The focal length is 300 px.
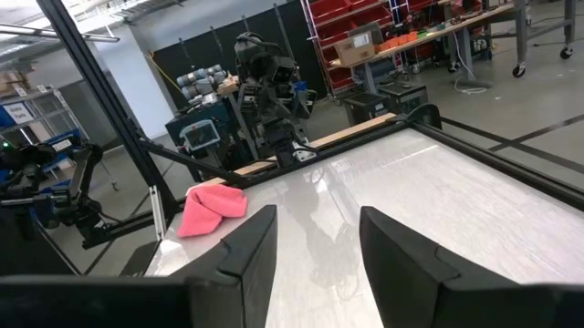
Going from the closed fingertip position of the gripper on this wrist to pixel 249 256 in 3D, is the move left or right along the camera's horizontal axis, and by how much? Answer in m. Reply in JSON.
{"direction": "left", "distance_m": 0.020}

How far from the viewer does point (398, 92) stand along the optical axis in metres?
2.17

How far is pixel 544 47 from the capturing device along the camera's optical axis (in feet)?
10.77

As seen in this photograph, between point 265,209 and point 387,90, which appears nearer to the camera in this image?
point 265,209

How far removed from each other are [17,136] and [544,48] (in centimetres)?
619.6

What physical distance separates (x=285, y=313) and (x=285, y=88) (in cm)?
44.0

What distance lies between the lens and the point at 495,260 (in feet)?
1.21

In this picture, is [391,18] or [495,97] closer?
[495,97]

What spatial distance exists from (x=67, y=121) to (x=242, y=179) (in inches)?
181.85

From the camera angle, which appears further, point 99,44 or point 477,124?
point 99,44

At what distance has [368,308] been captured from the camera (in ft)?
1.21

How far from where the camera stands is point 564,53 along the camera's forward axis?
2.83 metres

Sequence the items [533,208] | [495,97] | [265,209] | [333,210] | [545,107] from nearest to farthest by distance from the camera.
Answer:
[265,209], [533,208], [333,210], [545,107], [495,97]

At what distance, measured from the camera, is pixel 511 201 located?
1.462ft

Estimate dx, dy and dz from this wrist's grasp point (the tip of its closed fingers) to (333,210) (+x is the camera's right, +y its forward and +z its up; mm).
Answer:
(69, 479, -71)

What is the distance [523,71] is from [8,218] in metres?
3.74

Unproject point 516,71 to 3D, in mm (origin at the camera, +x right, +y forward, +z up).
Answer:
(2170, 2847, 907)

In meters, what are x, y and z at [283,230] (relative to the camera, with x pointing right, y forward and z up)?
(-0.020, 0.584, -0.129)

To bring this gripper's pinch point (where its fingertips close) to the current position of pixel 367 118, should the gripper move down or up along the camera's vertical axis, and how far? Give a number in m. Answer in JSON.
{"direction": "up", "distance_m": 0.365}

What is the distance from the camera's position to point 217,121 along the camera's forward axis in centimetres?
281.7

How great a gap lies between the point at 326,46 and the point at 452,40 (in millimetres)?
1416

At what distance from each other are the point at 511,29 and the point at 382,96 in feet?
6.30

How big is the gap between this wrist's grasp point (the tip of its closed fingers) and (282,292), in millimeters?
374

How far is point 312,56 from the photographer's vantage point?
3.74 metres

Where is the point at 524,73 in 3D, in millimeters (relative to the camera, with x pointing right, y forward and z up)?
(2238, 2843, 889)

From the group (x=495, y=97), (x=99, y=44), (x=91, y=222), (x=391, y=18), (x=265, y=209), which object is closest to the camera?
(x=265, y=209)

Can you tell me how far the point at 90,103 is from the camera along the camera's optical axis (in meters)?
4.20
